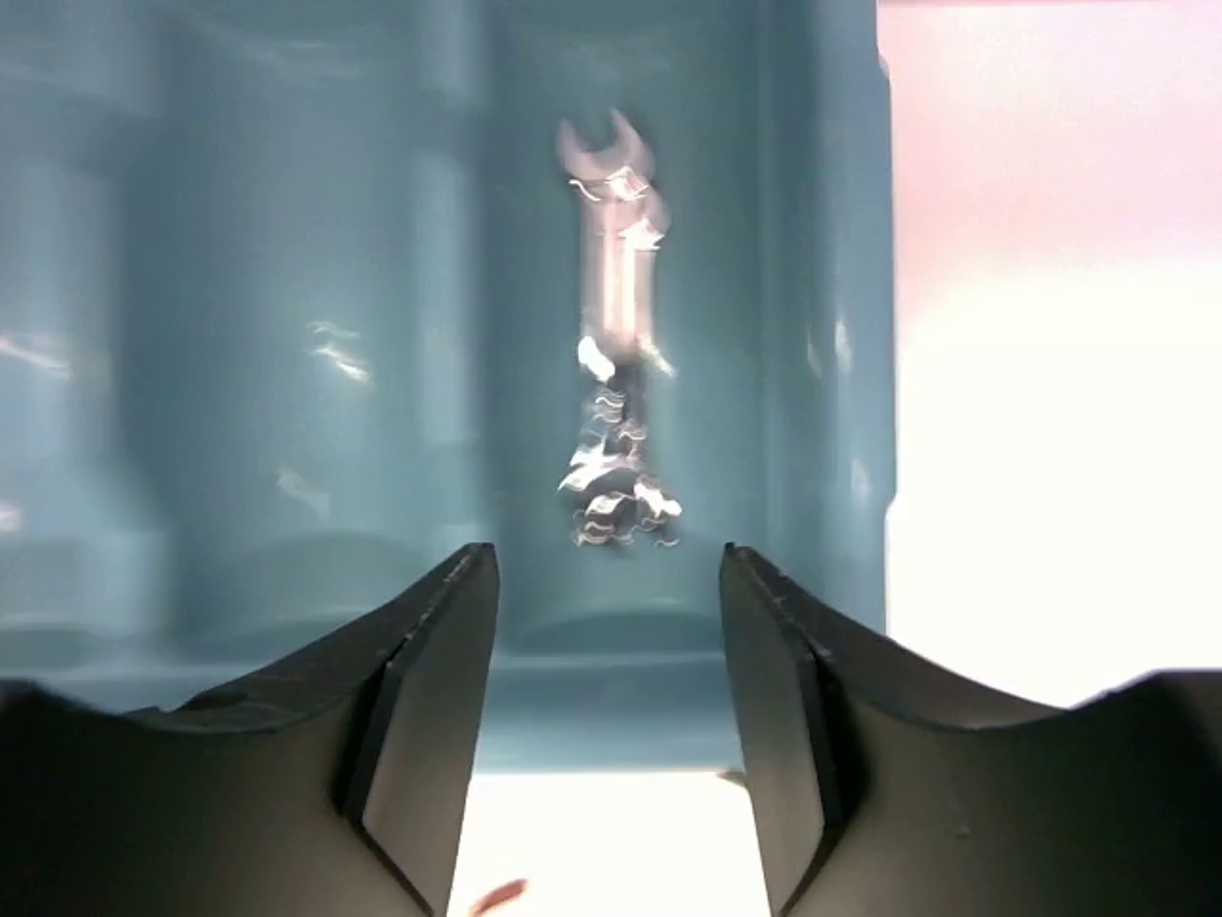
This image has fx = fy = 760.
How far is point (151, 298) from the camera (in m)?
0.27
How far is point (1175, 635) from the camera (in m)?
0.33
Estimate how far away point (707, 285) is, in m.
0.31
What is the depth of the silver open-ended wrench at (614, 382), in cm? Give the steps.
Actual span: about 16.3 cm
Endpoints: (604, 150), (622, 541)
Apparent span = sqrt((622 - 604)^2 + (541 - 150)^2) = 391 px
Distance from the camera = focal length * actual span / apparent span = 760 * 16.3 / 391 = 31.7 cm
